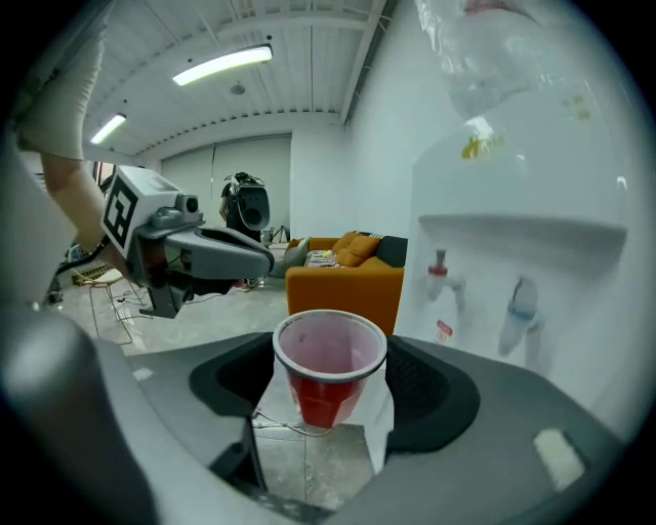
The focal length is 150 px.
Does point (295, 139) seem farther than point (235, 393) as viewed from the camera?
Yes

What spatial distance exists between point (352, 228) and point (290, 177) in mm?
1391

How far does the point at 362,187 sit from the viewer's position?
182.6 cm

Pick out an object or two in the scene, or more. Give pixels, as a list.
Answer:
- red plastic cup (329,388)

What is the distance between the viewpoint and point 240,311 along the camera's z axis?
1213mm

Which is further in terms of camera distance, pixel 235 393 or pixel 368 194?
pixel 368 194

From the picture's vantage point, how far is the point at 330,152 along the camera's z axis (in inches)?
94.93

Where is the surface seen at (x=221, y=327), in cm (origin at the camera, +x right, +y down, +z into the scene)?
(-82.3, 51.0, 97.9)

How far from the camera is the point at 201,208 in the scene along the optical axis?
2637 millimetres

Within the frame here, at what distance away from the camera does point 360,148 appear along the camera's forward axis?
70.43 inches

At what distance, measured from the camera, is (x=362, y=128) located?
1643 mm

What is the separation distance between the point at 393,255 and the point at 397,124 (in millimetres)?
978

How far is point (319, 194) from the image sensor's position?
254.6cm

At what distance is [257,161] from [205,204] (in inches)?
55.91

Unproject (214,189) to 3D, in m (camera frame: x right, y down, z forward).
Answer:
(-2.381, -1.458, 2.586)

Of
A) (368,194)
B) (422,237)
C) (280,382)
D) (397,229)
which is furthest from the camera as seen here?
(368,194)

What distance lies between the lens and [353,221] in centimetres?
230.8

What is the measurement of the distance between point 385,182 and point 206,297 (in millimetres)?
2095
